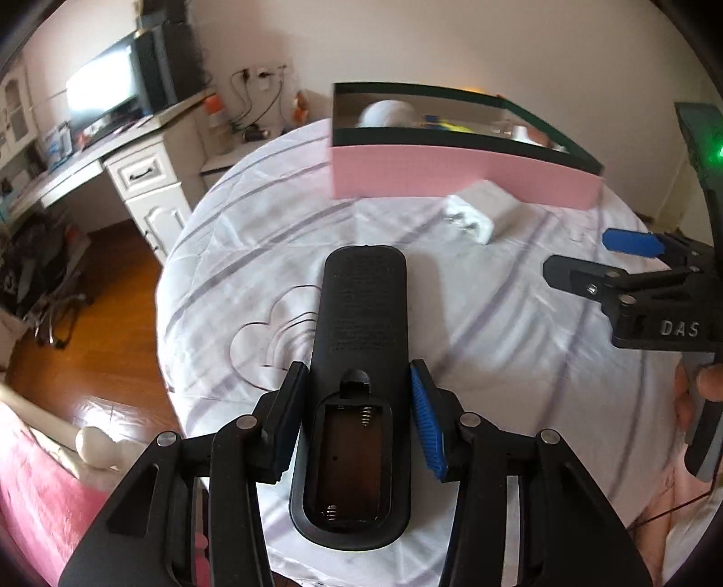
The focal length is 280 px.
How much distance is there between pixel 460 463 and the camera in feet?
0.206

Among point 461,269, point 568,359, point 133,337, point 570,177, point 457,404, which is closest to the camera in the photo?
point 457,404

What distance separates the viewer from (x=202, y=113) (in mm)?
793

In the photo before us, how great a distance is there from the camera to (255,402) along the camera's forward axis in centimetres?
11.2

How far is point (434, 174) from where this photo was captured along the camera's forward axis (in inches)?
7.63

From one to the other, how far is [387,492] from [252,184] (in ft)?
0.806

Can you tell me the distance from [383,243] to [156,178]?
3.163 ft

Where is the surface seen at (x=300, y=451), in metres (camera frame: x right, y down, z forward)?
(-0.020, 0.058, 0.092)

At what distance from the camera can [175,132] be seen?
67.5 cm

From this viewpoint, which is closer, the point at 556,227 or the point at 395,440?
the point at 395,440

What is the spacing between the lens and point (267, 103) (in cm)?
100.4

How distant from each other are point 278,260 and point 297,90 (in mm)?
1234

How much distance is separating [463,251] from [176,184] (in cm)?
97.0

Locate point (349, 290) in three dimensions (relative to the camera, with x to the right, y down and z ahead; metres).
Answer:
(-0.002, -0.003, 0.134)

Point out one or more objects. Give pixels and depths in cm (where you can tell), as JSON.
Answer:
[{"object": "white cloth", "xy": [497, 361], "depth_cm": 12.1}, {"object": "black remote", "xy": [356, 361], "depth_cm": 11.1}, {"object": "dark monitor", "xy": [108, 94]}]

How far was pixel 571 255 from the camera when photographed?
0.556 ft

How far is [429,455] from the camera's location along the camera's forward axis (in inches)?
2.98

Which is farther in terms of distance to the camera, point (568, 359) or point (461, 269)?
point (461, 269)
